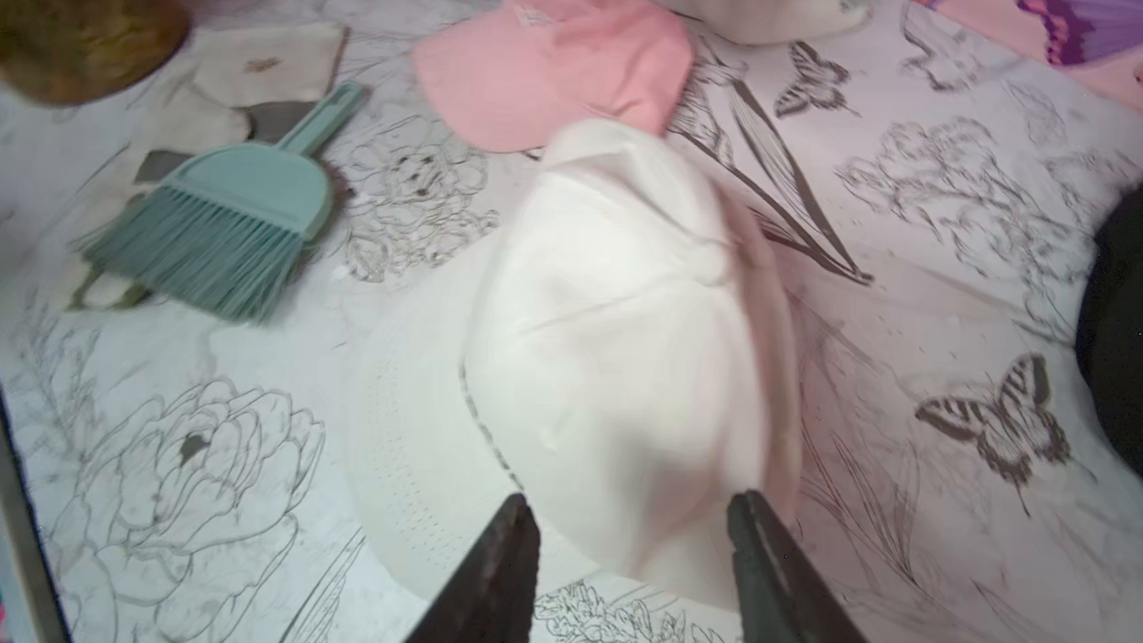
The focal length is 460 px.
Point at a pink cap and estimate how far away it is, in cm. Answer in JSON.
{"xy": [578, 53], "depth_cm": 33.4}
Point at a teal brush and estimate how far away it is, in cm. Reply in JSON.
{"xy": [218, 233], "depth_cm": 29.6}
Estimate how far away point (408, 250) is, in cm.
31.4
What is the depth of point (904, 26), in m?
0.417
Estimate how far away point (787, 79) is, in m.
0.388
